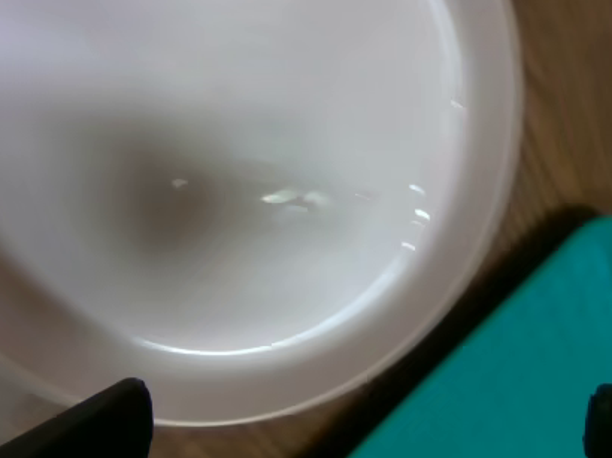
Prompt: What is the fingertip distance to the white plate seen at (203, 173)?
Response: ~0.101m

